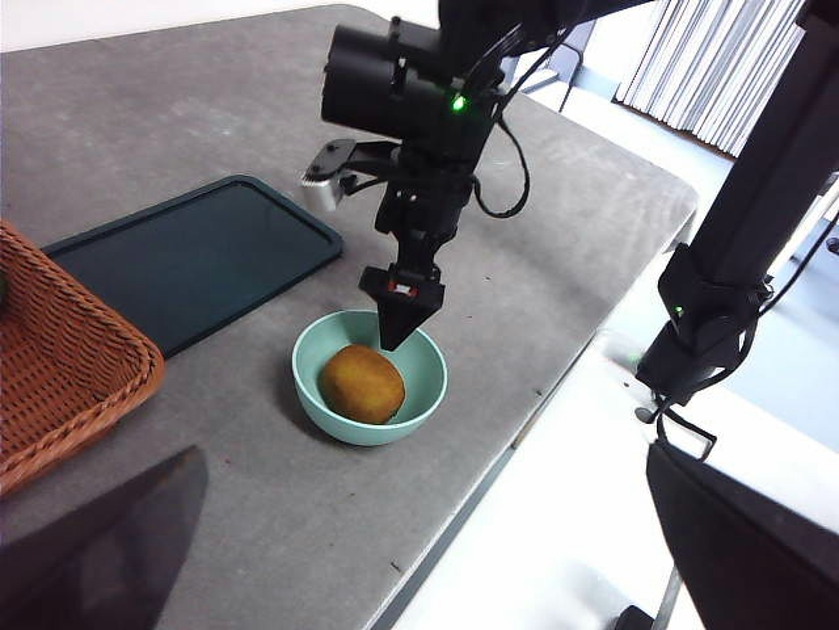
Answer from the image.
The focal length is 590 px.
the bowl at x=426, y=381 along-axis distance ahead of gripper	33.1cm
the bowl left/right from fingers	left 0.3cm
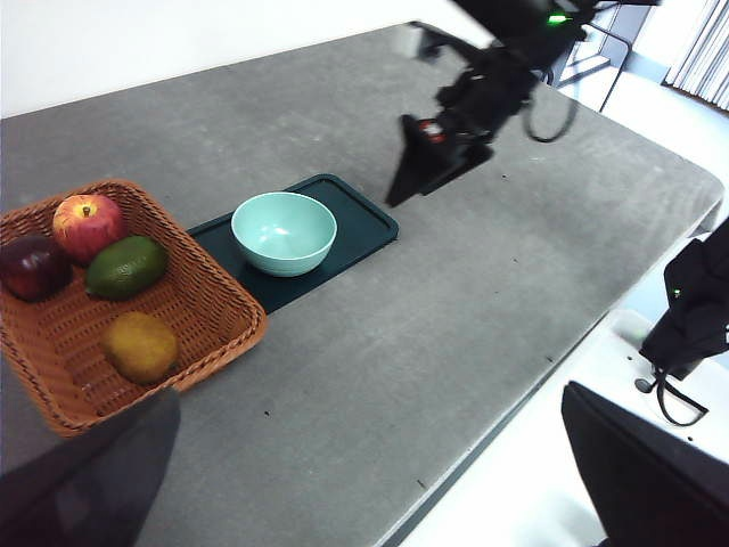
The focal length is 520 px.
the tan fruit along-axis distance ahead of gripper	30.8cm
the tan fruit left/right from fingers	left 20.9cm
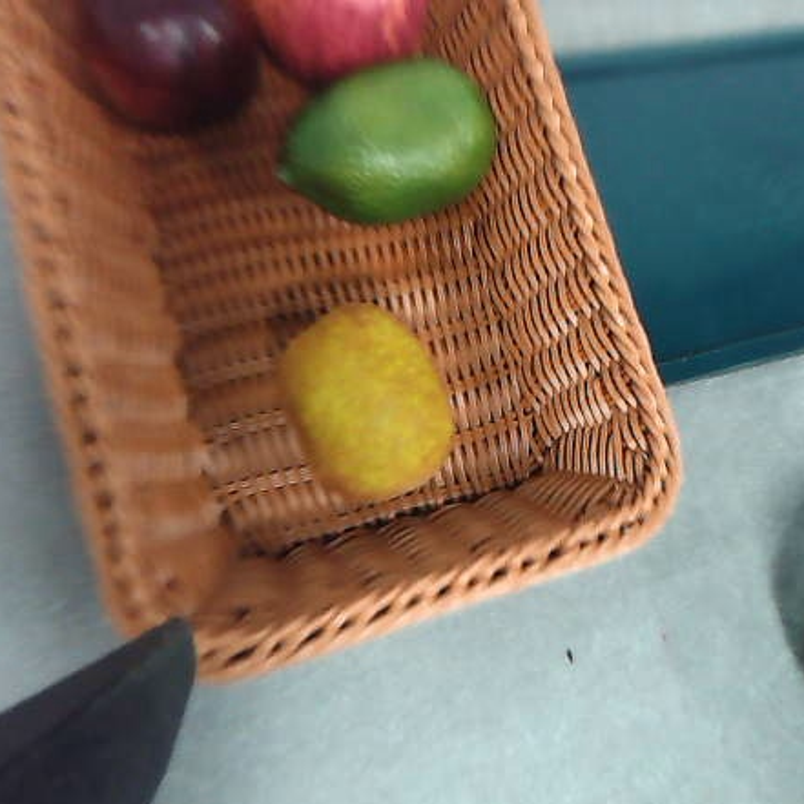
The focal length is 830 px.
the red apple along-axis distance ahead of gripper	22.7cm
the green fruit at x=394, y=139 left/right from fingers	left 4.1cm
